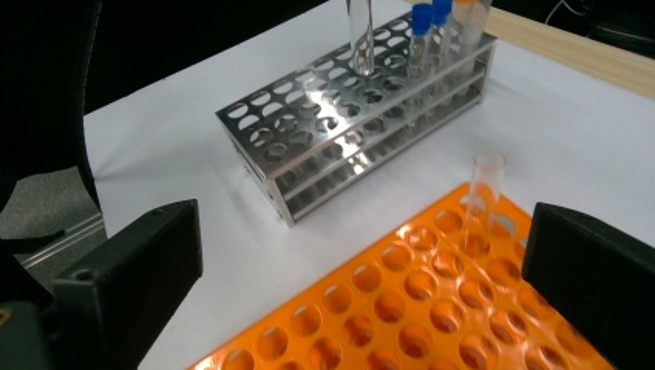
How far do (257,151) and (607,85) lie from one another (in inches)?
14.12

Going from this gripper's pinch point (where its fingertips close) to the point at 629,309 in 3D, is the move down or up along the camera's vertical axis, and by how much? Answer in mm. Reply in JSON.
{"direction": "down", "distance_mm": 17}

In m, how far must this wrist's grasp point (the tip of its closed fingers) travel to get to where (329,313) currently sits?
0.111

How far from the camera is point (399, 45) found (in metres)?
0.317

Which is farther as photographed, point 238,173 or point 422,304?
point 238,173

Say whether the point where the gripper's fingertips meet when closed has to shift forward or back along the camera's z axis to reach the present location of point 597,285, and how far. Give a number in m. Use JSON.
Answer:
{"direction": "back", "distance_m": 0.042}

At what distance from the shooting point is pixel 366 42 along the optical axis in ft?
0.944

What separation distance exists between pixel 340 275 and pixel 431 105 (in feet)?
0.607

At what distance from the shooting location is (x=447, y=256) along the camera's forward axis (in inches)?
8.27

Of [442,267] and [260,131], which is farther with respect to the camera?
[260,131]

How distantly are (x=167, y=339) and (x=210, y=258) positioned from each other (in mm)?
70

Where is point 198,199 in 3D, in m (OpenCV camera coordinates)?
(-0.130, 0.015, 0.340)

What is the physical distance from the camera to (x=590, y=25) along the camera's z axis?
4.396ft

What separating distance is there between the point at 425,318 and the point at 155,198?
0.293 metres

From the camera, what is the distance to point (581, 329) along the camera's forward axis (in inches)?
2.93

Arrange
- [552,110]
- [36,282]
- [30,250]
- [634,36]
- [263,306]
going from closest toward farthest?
[263,306] → [552,110] → [36,282] → [30,250] → [634,36]

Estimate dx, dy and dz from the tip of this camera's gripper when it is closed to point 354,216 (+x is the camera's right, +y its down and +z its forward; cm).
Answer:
(1.5, 2.1, 18.3)

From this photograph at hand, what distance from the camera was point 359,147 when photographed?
0.289 meters

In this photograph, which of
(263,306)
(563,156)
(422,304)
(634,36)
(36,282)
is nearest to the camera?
(422,304)

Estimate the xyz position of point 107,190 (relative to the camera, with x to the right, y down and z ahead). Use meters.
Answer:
(-0.244, 0.006, 0.371)

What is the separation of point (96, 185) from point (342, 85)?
301 mm

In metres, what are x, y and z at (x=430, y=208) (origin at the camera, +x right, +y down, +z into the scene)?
(0.071, 0.017, 0.231)

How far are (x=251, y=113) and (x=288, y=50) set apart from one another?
24.4 centimetres

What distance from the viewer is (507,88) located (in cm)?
36.3

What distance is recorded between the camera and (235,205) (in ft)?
1.074

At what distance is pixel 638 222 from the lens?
0.249 meters

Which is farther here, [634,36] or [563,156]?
[634,36]
